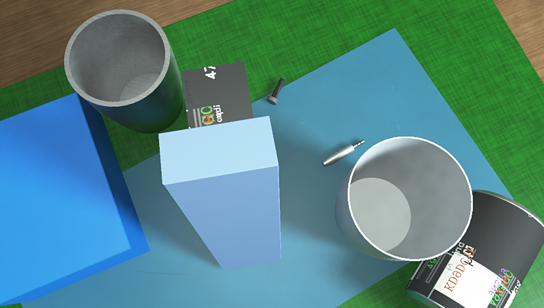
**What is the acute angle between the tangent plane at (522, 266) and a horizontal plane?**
36 deg

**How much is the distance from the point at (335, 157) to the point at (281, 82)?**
9 cm

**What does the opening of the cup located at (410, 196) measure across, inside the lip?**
9 cm

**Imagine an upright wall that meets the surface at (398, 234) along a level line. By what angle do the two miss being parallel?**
90 deg

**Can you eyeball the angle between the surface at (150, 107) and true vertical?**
2 deg

